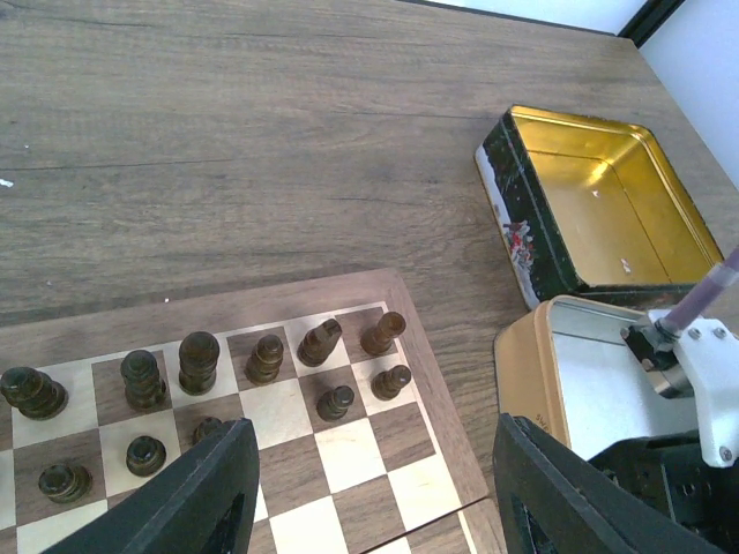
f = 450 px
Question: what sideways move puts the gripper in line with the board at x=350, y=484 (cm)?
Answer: left: 1.2 cm

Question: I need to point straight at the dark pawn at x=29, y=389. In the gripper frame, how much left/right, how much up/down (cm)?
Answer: left: 12.9 cm, down: 3.6 cm

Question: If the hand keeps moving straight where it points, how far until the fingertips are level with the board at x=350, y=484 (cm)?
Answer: 8.8 cm

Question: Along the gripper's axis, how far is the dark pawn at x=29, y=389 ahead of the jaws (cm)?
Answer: 6.3 cm

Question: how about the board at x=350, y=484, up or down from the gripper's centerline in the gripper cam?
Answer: down

